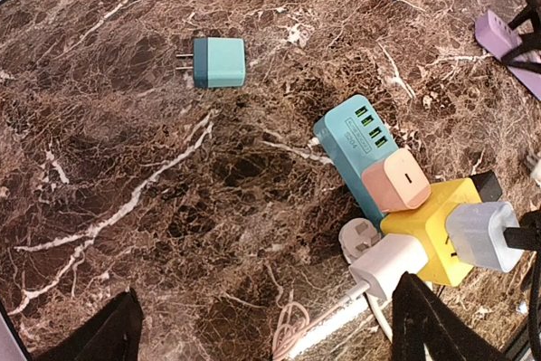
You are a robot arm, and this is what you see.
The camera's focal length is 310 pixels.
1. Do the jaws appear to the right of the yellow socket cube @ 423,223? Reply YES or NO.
NO
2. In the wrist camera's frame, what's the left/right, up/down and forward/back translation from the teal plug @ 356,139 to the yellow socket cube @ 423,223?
right by 23 millimeters; down by 55 millimeters; back by 72 millimeters
